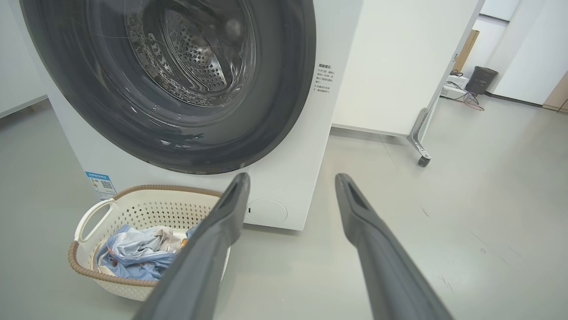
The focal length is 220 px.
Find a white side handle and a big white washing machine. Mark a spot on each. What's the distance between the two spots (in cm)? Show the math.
White side handle: at (80, 239), depth ≈ 39.1 cm
Big white washing machine: at (192, 82), depth ≈ 42.4 cm
Difference across the image ≈ 36.3 cm
Depth difference = 42.4 - 39.1 = 3.3 cm
Distance = sqrt(difference across the image^2 + depth difference^2) = sqrt(36.3^2 + 3.3^2) = 36.4 cm
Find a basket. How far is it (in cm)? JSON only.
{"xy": [148, 206], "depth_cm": 53.0}
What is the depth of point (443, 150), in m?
1.191
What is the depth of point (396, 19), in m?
0.817
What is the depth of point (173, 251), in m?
0.484
